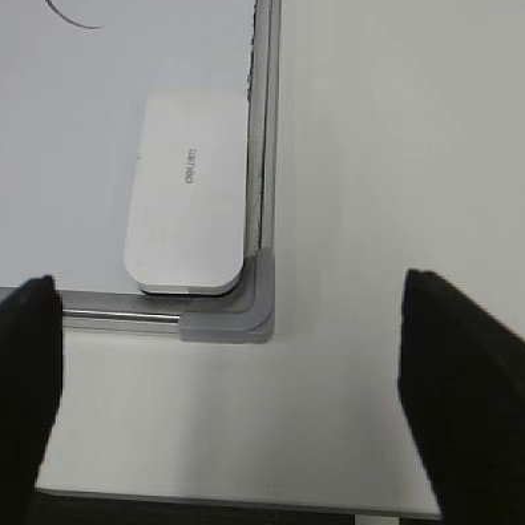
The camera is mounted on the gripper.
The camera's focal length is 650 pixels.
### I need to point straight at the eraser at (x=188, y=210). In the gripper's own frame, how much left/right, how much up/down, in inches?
You'd move 0.7 in left and 3.3 in down.

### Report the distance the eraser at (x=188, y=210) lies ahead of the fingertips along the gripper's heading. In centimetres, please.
Roughly 20.8 cm.

